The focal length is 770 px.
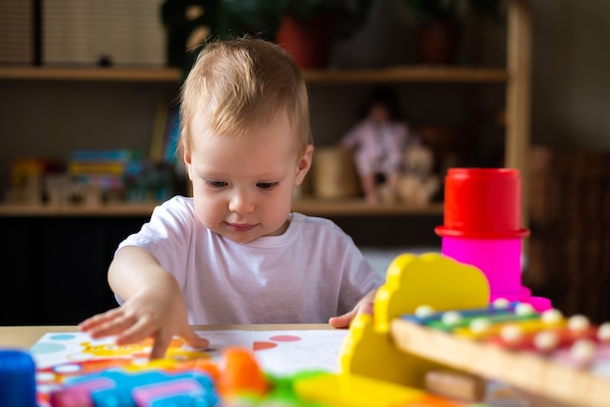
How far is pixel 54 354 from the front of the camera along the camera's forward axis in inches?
26.4

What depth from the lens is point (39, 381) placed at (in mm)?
586

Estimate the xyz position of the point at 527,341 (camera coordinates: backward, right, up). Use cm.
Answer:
(-49, 14, -9)

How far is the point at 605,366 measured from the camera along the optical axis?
44 centimetres

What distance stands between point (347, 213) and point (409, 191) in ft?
0.71

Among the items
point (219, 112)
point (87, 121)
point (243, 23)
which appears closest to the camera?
point (219, 112)

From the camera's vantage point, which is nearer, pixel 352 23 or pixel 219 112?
pixel 219 112

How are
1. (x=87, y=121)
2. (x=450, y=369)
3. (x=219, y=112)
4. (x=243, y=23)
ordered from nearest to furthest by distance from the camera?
(x=450, y=369) < (x=219, y=112) < (x=243, y=23) < (x=87, y=121)

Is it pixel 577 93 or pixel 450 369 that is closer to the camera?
pixel 450 369

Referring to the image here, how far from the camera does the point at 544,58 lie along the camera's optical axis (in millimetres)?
2939

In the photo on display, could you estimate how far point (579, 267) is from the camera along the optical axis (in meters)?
2.50

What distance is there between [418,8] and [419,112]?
19.1 inches

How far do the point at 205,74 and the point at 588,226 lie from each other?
1.83 metres

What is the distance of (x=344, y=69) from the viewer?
2.87 metres

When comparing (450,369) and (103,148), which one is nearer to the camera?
(450,369)

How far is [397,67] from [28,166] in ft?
4.36

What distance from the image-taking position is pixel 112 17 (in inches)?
102

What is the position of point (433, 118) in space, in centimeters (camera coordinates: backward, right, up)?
(-294, 49, 32)

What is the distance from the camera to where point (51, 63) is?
2591mm

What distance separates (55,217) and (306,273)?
5.67ft

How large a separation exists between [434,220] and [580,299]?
0.65m

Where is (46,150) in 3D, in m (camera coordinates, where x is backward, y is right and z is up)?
(-2.87, -0.96, 0.20)

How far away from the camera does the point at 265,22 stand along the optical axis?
2439mm
